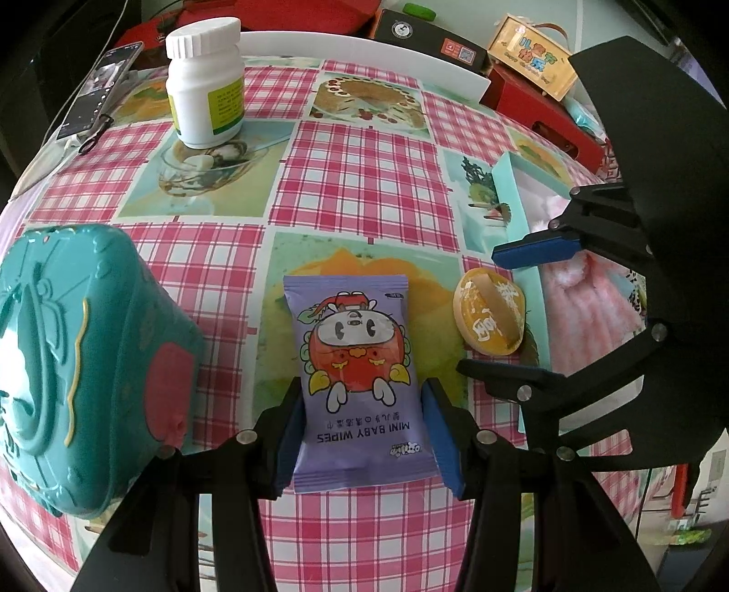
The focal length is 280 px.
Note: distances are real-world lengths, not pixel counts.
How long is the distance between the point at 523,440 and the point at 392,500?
3.54 inches

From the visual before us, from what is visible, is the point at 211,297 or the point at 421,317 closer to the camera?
the point at 211,297

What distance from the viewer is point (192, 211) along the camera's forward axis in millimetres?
142

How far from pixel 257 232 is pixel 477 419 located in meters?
0.162

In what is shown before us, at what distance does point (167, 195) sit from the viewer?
14.2cm

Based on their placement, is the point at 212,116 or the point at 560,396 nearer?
the point at 560,396

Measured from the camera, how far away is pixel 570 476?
52 mm

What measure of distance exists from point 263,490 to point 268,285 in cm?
10.0

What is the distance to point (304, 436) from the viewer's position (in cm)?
10.1

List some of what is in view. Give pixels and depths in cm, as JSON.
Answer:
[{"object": "purple wipes pack", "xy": [360, 378], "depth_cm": 11.3}, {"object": "tabletop", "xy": [360, 182], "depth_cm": 17.7}]

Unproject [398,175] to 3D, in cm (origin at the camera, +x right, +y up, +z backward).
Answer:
(2.6, 10.2, -18.8)

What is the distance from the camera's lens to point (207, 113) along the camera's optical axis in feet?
0.436

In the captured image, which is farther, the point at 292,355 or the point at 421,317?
the point at 421,317

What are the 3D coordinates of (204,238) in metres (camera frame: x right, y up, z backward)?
(-0.091, 0.043, -0.138)

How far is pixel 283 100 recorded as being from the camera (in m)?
0.199

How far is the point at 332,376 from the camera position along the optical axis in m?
0.110

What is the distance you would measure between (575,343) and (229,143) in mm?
299

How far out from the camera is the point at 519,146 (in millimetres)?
271
